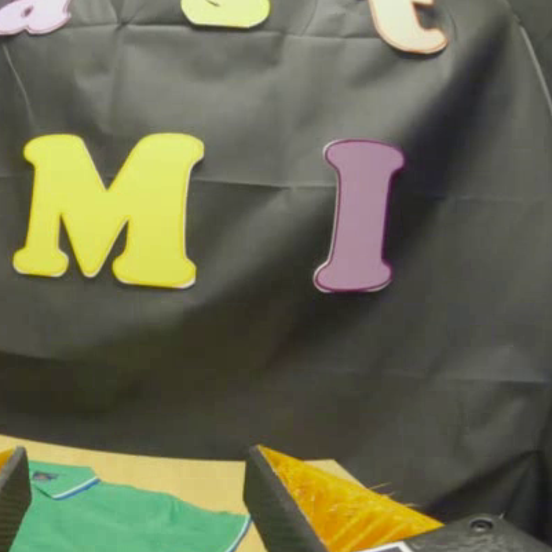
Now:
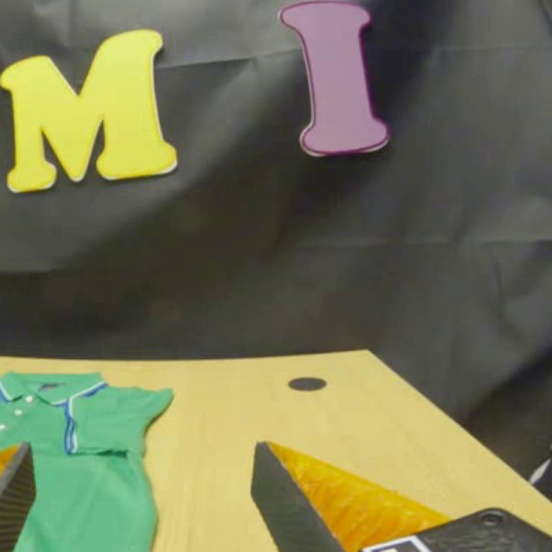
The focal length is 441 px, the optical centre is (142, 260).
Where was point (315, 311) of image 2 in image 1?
[292, 425]
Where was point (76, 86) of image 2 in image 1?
[106, 178]
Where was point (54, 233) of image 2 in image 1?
[55, 323]
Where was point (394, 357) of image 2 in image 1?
[357, 467]
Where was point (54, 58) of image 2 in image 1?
[87, 141]
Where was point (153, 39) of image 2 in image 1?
[195, 147]
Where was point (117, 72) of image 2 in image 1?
[151, 174]
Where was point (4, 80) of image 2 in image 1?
[29, 151]
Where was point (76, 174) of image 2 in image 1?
[89, 269]
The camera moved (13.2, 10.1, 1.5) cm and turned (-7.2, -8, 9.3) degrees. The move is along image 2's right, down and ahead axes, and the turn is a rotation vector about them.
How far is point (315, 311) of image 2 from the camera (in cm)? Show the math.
In image 1: (292, 425)
Lens distortion: too large to triangulate
Estimated depth ~ 70.6 cm
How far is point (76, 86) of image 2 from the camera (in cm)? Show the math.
In image 1: (106, 178)
Lens distortion: too large to triangulate
Estimated depth ~ 78.4 cm
